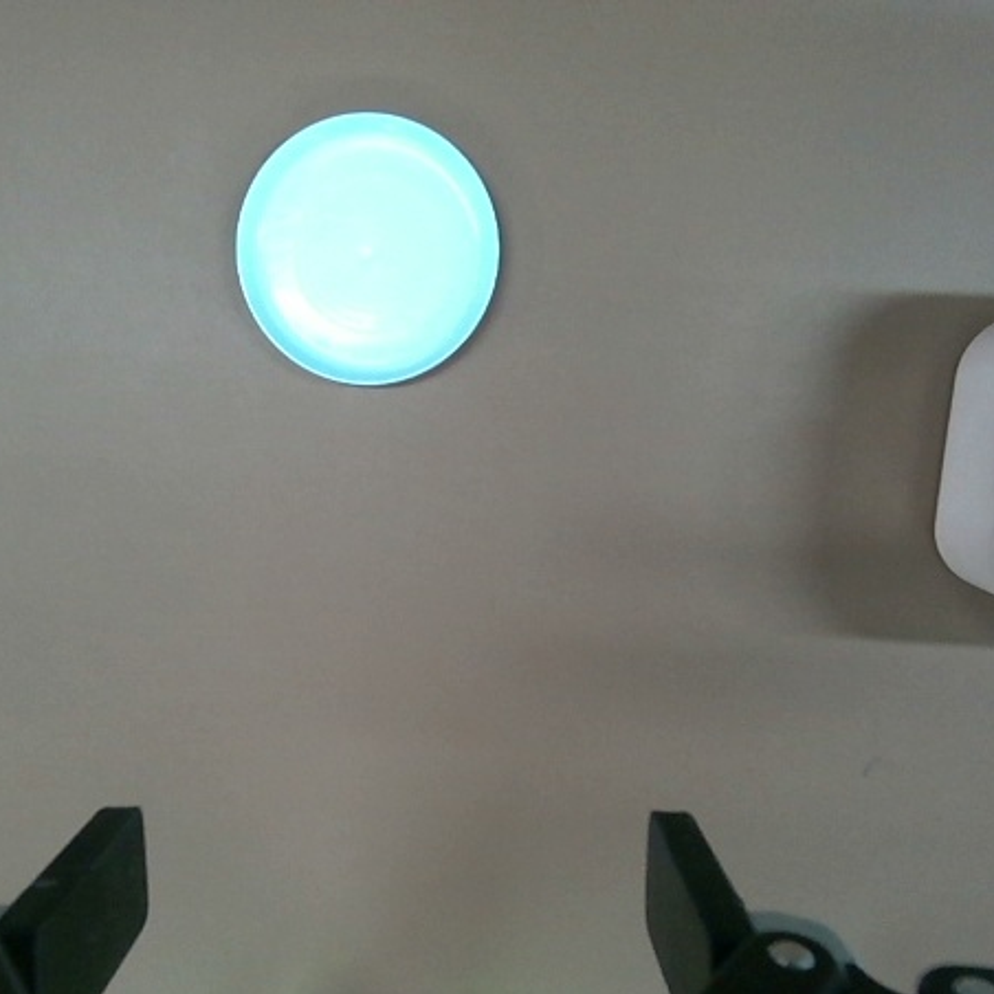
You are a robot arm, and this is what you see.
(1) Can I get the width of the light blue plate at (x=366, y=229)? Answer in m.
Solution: 0.184
